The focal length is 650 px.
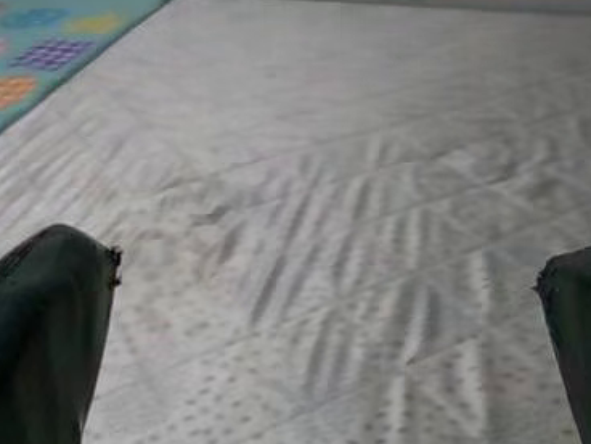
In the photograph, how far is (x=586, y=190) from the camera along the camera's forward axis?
31.82 inches

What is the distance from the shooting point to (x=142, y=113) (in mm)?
990

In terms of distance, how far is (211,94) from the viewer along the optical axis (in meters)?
1.048

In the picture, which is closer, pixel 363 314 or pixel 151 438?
pixel 151 438

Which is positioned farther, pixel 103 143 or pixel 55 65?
pixel 55 65

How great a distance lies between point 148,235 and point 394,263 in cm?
27.2

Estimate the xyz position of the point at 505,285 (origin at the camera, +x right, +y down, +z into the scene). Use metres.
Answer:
(0.209, 0.064, 0.662)

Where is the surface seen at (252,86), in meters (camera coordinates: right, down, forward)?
(-0.070, -0.219, 1.071)

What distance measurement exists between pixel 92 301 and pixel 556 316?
6.9cm

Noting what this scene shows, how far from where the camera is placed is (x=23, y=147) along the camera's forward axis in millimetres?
908

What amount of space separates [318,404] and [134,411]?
5.96 inches

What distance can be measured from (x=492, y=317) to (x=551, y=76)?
0.623 meters

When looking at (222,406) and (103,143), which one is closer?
(222,406)

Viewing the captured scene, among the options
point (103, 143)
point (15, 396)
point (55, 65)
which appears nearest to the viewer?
point (15, 396)

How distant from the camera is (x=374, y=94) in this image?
3.419 feet

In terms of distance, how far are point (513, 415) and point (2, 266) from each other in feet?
1.699

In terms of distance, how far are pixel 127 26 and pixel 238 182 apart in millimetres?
649

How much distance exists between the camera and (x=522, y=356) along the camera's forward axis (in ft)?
1.914

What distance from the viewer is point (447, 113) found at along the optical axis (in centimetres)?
98.0

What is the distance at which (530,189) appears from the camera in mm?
811

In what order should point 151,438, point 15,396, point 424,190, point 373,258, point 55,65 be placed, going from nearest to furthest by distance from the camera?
1. point 15,396
2. point 151,438
3. point 373,258
4. point 424,190
5. point 55,65

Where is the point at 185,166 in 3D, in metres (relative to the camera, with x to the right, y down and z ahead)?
(-0.144, -0.071, 0.859)

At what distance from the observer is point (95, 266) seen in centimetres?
9.5
